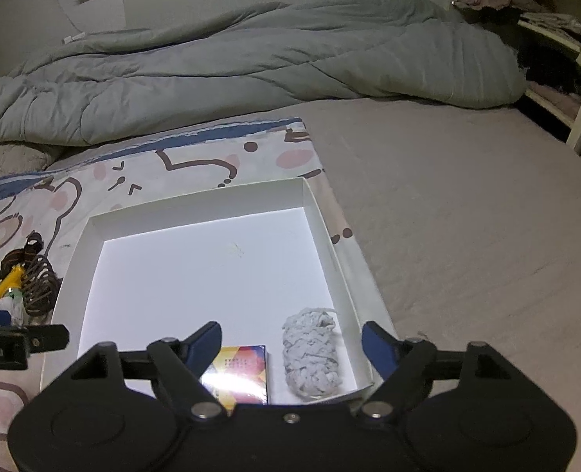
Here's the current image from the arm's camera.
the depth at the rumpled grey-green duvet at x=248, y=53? Its depth is about 63.5 cm.
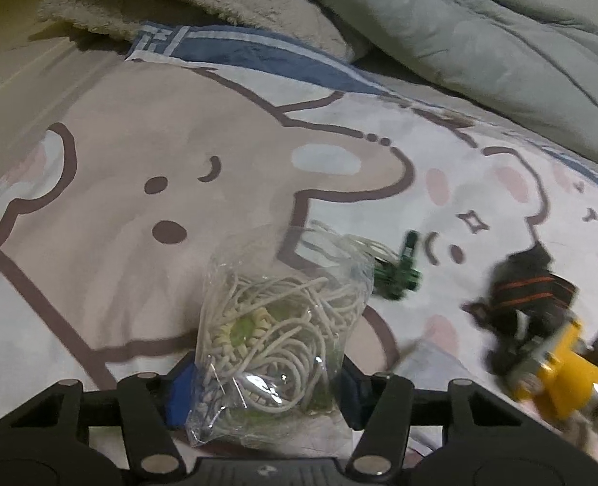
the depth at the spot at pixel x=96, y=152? Its depth is about 26.9 cm.
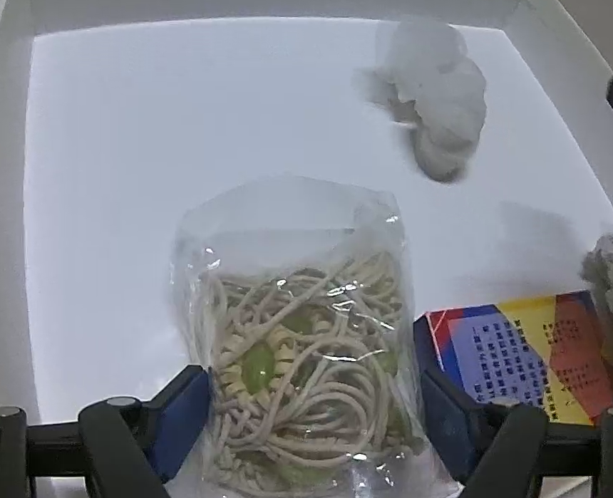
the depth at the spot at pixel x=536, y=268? Its depth is about 24.2 cm.
